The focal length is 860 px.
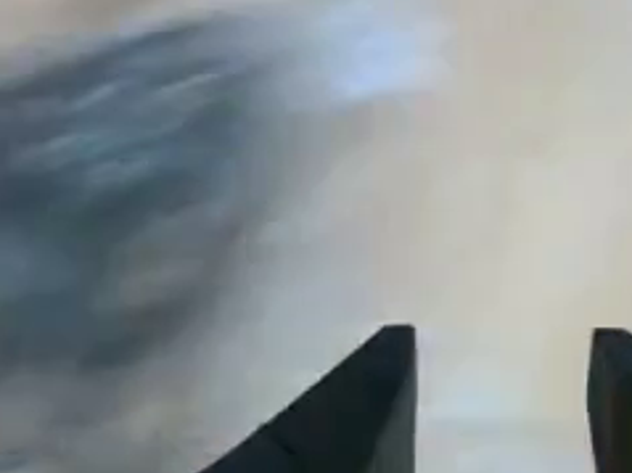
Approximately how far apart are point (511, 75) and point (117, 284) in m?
0.106

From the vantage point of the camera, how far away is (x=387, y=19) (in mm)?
213

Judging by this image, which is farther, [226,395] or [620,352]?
[226,395]

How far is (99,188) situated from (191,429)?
58 millimetres

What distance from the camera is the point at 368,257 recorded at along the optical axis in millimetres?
195

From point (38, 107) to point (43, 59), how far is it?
0.013 meters

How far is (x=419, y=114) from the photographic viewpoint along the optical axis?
0.675 feet

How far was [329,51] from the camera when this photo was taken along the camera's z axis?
0.211 metres

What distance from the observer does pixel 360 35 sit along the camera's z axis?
0.212m

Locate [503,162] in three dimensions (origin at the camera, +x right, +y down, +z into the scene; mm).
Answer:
(45, -18, 202)

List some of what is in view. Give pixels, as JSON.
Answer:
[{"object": "black rubber bands", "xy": [3, 276]}]

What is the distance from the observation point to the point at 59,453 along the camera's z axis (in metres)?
0.184

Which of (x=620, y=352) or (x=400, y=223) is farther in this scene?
(x=400, y=223)

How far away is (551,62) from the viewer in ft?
0.689

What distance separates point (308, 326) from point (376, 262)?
2.1 centimetres

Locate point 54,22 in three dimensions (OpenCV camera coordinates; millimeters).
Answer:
(-62, -52, 213)

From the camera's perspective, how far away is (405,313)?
0.191 meters
